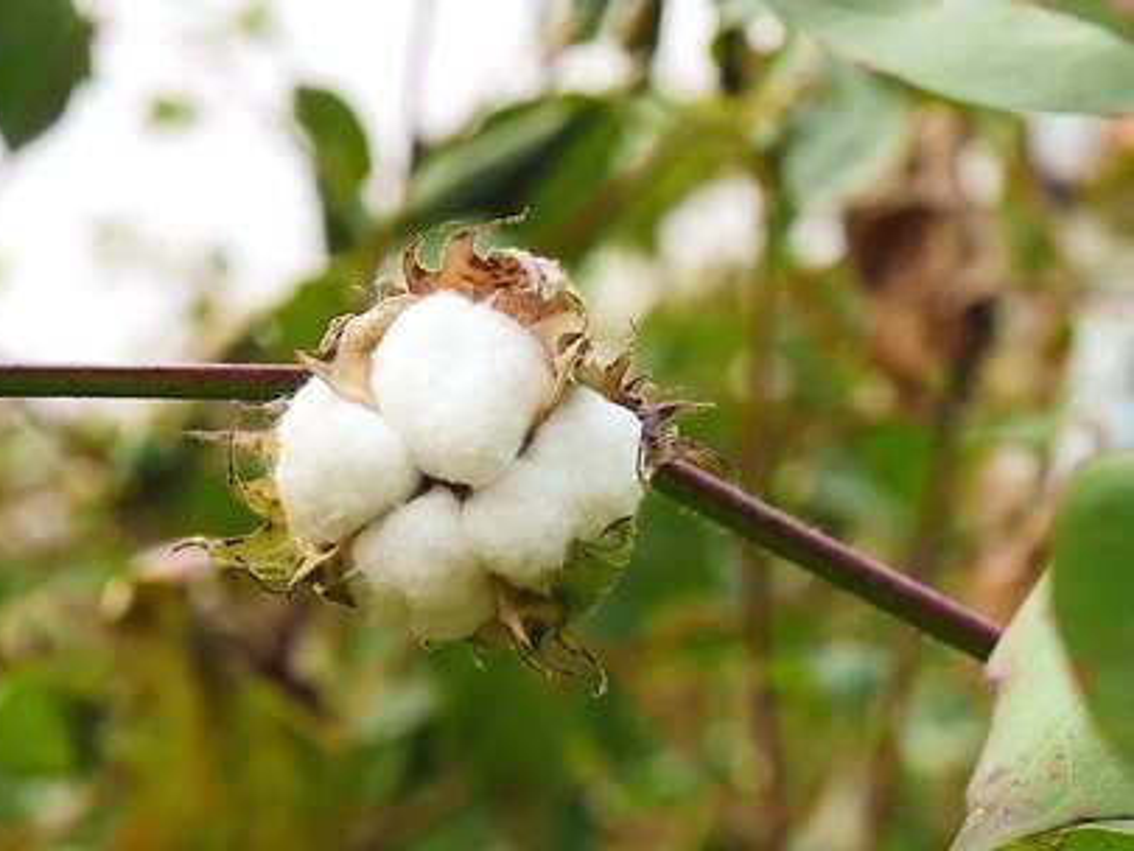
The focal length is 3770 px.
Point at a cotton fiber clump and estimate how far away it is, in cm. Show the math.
Position in the image: (455, 457)
Endpoints: (343, 597), (578, 300)
Size in the image = √((578 − 343)² + (597 − 300)²) = 379 px
Physical size ≈ 5.5 cm
Depth = focal length × physical size / size in the image = 3770 × 5.5 / 379 = 54.7 cm
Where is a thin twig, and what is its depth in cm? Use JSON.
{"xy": [284, 376], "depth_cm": 55.4}
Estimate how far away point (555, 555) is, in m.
0.540
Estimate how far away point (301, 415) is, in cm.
55.3
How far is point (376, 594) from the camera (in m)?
0.548
